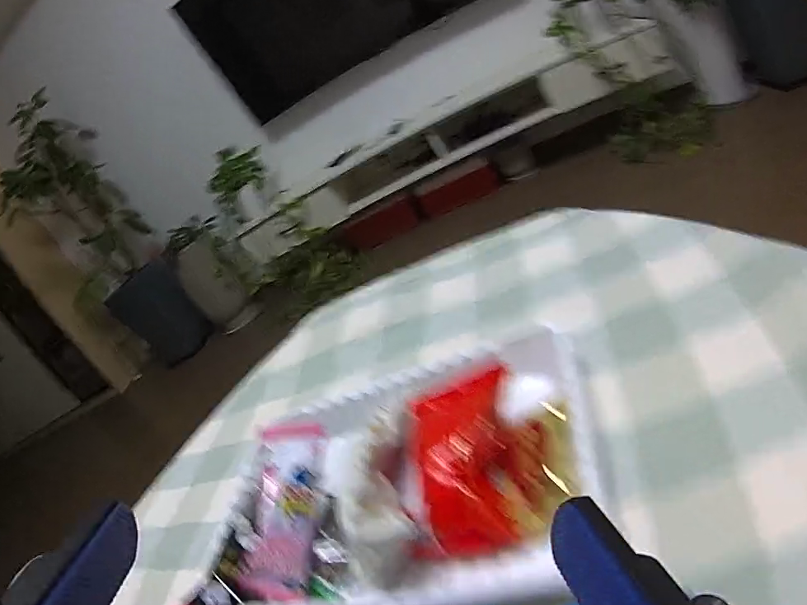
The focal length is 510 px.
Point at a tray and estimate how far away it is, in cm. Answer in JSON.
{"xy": [521, 575], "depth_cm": 20.3}
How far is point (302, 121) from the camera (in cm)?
215.7
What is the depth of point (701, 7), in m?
1.173
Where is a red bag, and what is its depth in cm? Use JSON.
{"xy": [457, 438], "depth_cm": 27.7}
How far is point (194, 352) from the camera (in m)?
2.639
